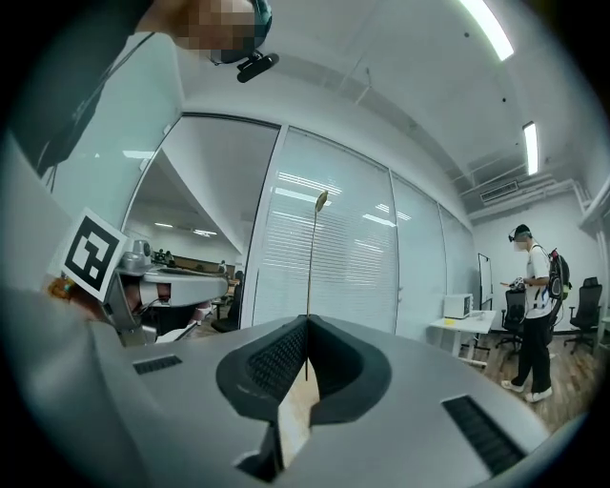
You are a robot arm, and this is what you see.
The point at (247, 160) is how far from the point at (396, 149) in cm?
Answer:
around 200 centimetres
How far from the camera would you say the point at (259, 250) is in cm?
Answer:
around 74 centimetres
From this vantage point, how far off is the point at (182, 181) in cm?
Answer:
around 141 centimetres
